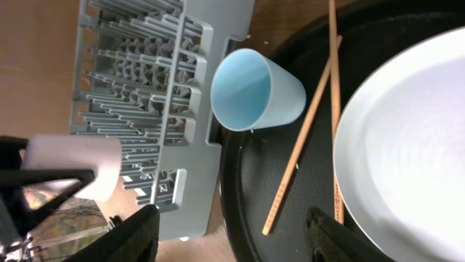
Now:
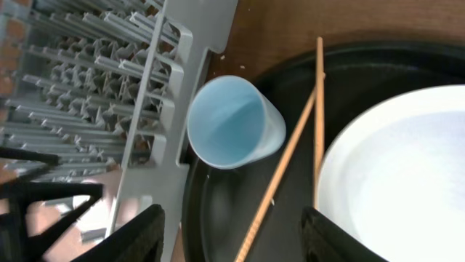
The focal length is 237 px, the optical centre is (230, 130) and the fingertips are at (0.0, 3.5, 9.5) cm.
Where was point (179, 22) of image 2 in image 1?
[199, 19]
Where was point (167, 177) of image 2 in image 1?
[199, 153]
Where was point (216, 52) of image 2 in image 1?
[237, 40]
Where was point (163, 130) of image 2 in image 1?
[193, 114]
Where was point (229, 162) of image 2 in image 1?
[247, 125]
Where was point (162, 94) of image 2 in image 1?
[192, 83]
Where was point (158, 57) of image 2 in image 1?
[183, 52]
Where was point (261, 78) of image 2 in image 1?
[278, 51]
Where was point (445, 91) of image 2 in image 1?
out of view
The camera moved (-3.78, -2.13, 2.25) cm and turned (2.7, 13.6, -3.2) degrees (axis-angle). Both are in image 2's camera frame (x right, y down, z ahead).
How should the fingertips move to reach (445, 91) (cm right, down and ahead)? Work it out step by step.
Same point in image 1: out of view, so can't triangulate
Depth ≈ 17.7 cm
Right of the camera ≈ 16.3 cm
Down from the camera ≈ -2.9 cm
Offset = (right, down, depth) − fingertips = (16.3, -2.9, 17.7) − (0.0, 3.5, 9.5) = (16.3, -6.4, 8.2) cm
Between the fingers? no
